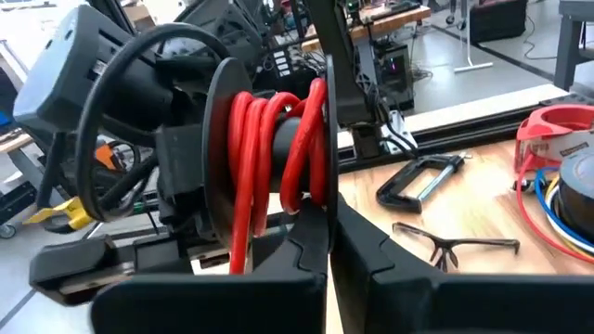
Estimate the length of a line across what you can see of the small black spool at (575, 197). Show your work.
True size ≈ 9.1 cm
Opposite edges: (575, 152), (575, 231)
Size in pixels = 231 - 152 = 79 px
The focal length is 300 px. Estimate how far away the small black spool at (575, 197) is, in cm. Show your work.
Distance = focal length · true size / size in pixels = 300 · 9.1 / 79 = 34.6 cm
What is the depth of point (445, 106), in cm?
240.0
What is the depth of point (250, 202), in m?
0.108
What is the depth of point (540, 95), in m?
0.620
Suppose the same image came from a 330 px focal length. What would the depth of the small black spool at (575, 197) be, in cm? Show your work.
Distance = focal length · true size / size in pixels = 330 · 9.1 / 79 = 38.0 cm
